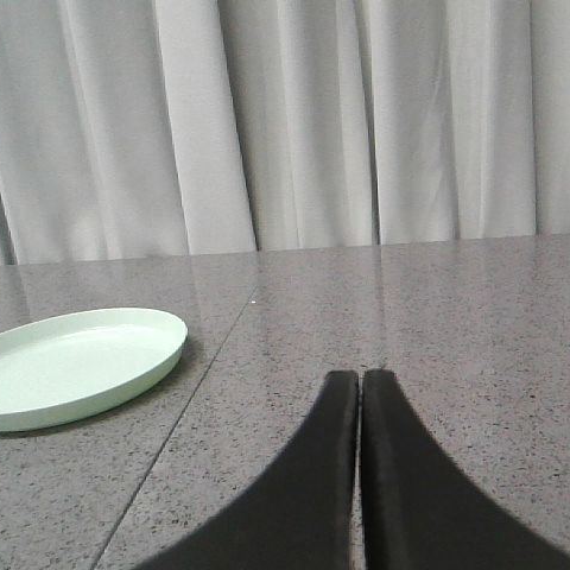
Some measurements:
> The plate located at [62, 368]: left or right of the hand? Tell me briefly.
It's left for the plate located at [62, 368].
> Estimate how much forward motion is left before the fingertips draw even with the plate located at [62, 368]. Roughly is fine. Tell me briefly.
Still 305 mm.
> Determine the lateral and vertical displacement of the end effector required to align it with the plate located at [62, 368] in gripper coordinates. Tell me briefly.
You'd move 232 mm left and 173 mm down.
